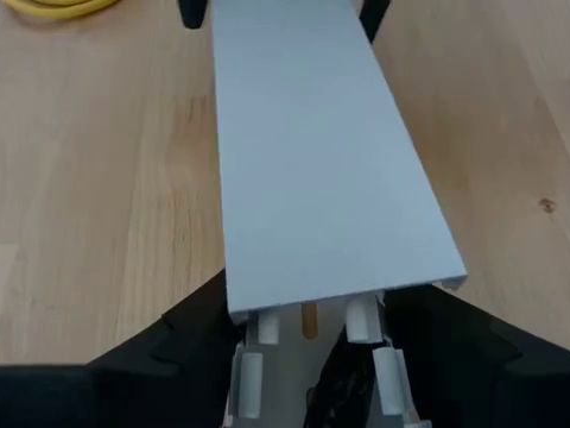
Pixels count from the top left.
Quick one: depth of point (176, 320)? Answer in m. 0.072 m
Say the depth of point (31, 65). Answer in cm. 18.1 cm
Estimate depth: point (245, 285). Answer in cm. 7.4 cm
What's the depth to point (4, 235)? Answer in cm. 14.4 cm
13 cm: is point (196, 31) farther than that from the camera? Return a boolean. True
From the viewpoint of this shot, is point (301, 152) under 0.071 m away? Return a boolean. False
